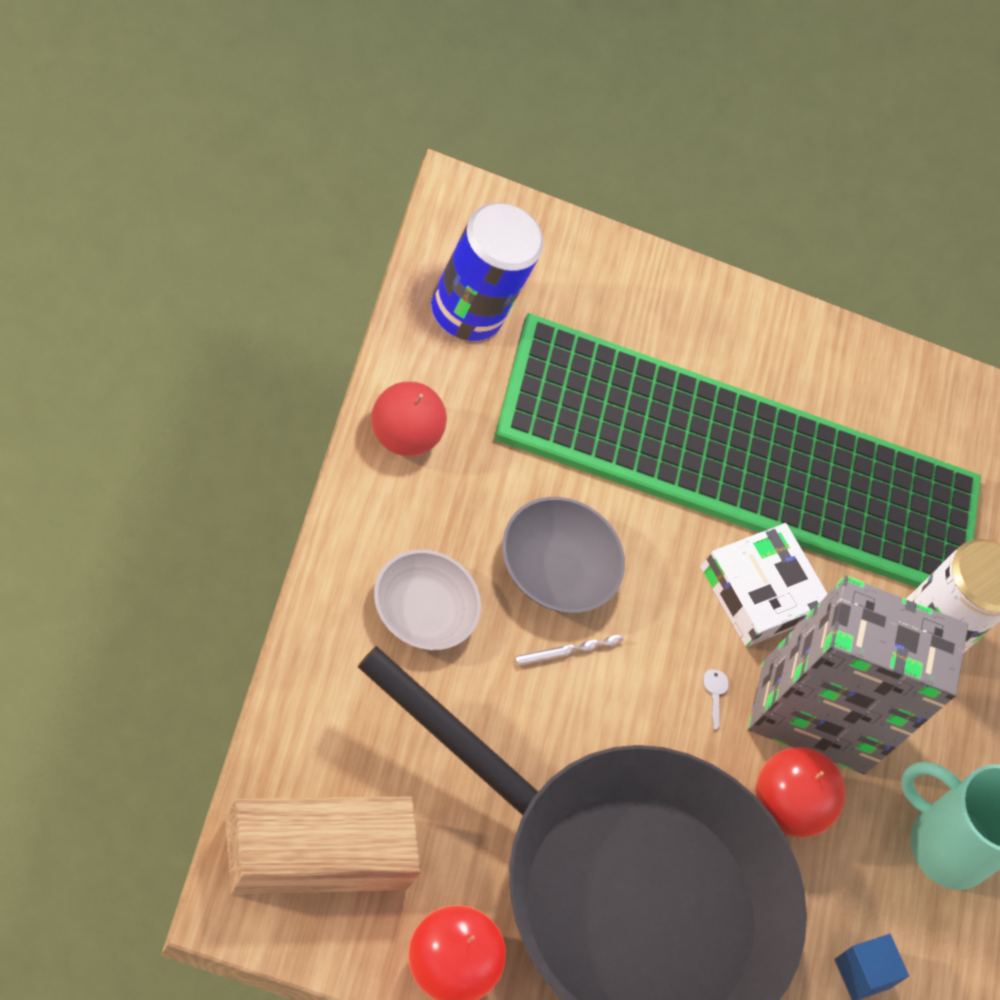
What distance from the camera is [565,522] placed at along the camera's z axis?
194.7 cm

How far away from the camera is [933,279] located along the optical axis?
10.098ft

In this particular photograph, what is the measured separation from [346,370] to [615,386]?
0.78 metres

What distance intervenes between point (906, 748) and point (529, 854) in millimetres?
361

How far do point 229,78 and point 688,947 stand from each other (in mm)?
1472

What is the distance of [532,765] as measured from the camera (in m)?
1.85

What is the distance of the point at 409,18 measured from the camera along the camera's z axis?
302.6 centimetres

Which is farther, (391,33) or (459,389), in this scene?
(391,33)

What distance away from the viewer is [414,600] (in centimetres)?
188.0

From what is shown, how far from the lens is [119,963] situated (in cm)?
234.7

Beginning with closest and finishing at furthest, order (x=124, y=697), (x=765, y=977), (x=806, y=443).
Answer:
(x=765, y=977)
(x=806, y=443)
(x=124, y=697)

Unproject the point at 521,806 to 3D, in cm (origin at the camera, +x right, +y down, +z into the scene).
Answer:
(1.6, 23.3, 178.4)

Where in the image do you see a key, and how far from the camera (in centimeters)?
(715, 690), 192.3 centimeters

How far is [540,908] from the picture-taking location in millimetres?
1789

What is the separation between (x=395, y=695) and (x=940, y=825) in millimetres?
454

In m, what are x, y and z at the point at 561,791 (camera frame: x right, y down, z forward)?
(0.047, 0.225, 1.811)

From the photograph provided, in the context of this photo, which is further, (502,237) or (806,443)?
(806,443)

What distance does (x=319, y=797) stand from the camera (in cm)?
178.3
